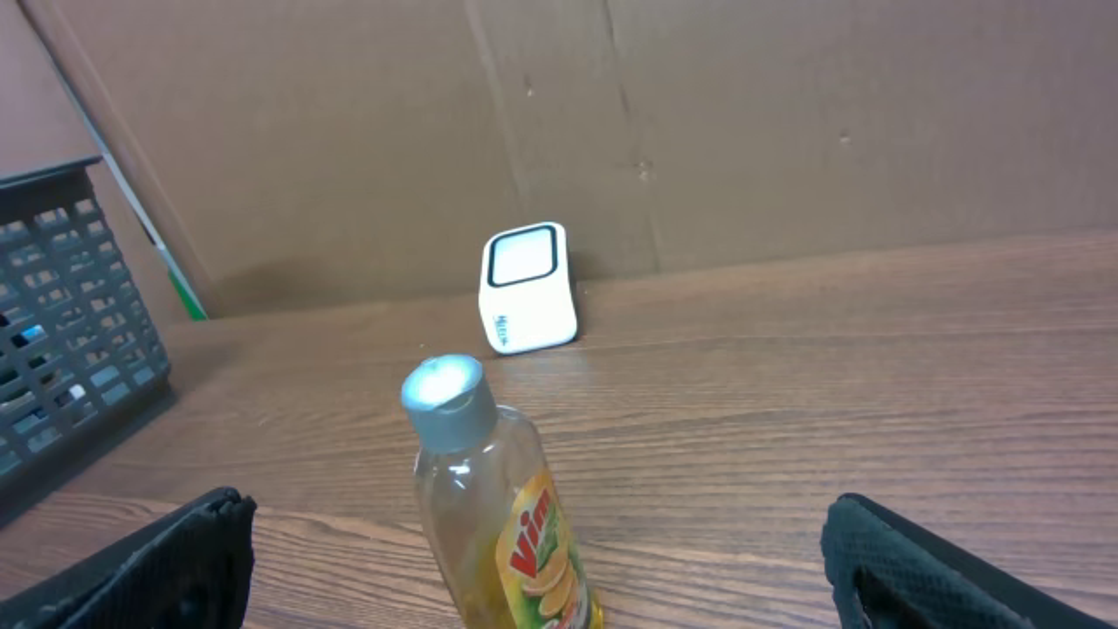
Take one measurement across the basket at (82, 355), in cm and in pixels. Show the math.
True span ~ 30.0 cm
Opposite edges: (84, 161), (84, 449)
Span in pixels = 449 - 161 = 288 px
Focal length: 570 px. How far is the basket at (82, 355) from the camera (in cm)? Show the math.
Depth = focal length * true span / span in pixels = 570 * 30.0 / 288 = 59.4 cm
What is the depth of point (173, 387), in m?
0.72
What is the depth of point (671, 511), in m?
0.33
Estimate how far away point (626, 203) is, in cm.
61.9
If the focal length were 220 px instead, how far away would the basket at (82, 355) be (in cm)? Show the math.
Depth = focal length * true span / span in pixels = 220 * 30.0 / 288 = 22.9 cm
